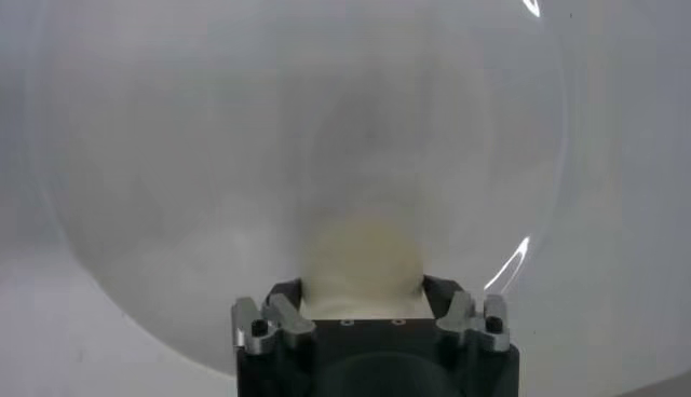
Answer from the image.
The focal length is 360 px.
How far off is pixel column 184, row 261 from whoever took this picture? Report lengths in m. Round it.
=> roughly 0.21 metres
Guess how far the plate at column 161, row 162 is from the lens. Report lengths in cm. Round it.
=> roughly 20 centimetres
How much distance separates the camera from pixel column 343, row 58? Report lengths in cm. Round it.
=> roughly 22 centimetres
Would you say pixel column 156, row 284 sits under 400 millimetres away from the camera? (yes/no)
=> yes
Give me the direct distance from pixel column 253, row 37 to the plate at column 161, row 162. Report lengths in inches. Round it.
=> roughly 4 inches
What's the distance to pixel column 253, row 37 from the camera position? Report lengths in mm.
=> roughly 204 millimetres
